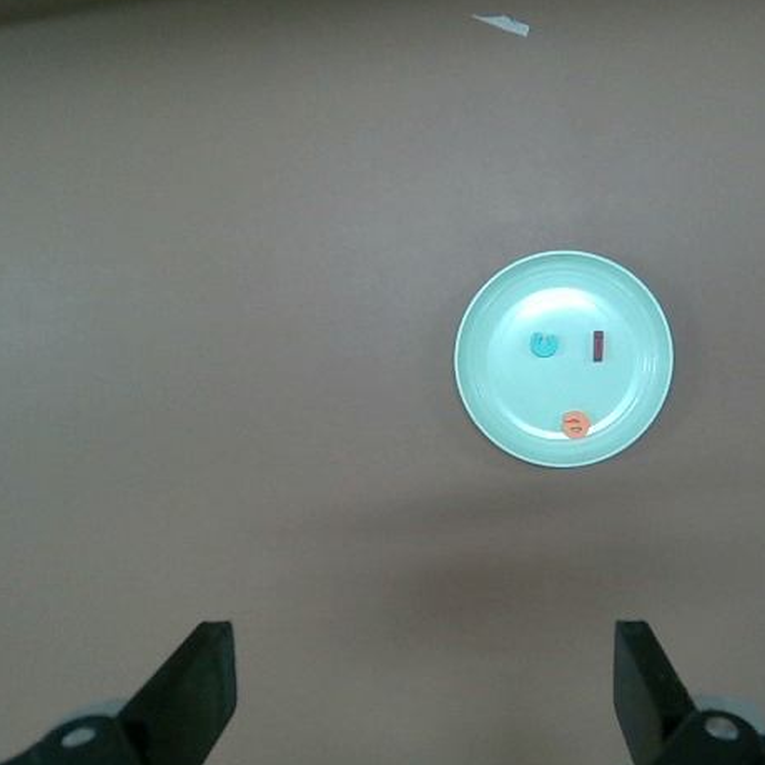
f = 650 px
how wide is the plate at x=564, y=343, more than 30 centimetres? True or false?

False.

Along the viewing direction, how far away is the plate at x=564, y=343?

Looks like 60.3 centimetres.

